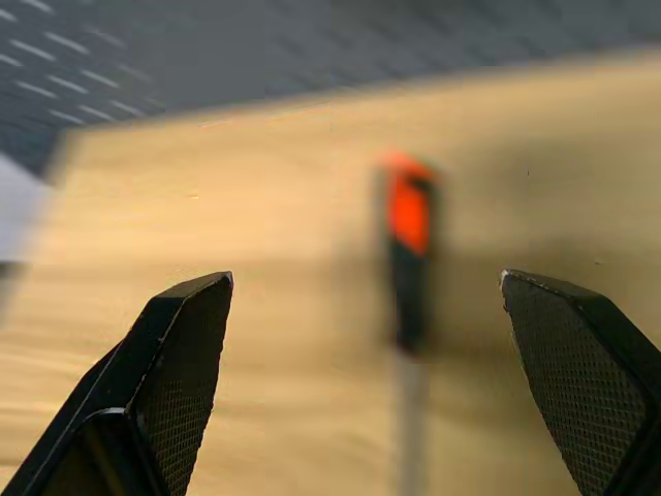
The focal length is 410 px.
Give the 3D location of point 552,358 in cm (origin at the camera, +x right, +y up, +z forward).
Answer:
(4.4, -2.2, 8.1)

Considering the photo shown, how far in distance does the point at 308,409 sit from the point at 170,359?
0.393ft

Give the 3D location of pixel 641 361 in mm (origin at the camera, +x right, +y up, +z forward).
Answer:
(48, -17, 63)

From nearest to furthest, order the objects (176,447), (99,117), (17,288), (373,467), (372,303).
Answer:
1. (176,447)
2. (373,467)
3. (372,303)
4. (17,288)
5. (99,117)

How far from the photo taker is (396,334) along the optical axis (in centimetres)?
18.1

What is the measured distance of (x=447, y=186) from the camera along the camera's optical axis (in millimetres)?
206

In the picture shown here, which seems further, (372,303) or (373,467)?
(372,303)

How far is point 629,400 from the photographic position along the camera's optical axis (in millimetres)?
61

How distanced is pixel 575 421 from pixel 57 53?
0.360 m

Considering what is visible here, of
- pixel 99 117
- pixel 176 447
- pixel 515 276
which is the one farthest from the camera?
pixel 99 117

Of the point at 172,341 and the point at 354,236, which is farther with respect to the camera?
the point at 354,236

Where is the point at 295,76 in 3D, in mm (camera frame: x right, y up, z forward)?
(-23, 116, 273)

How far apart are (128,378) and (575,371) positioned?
7.5cm

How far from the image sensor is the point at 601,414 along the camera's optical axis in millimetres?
67

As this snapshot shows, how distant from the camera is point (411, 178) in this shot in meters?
0.213

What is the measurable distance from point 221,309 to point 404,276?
113mm

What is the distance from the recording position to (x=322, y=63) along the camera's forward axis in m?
0.263

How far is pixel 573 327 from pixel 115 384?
0.077 metres

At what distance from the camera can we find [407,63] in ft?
0.840

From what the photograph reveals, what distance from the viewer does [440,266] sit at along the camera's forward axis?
0.620 ft

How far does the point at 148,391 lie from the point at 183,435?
1.5 centimetres

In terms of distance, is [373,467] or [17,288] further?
[17,288]

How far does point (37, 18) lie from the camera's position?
0.262 metres
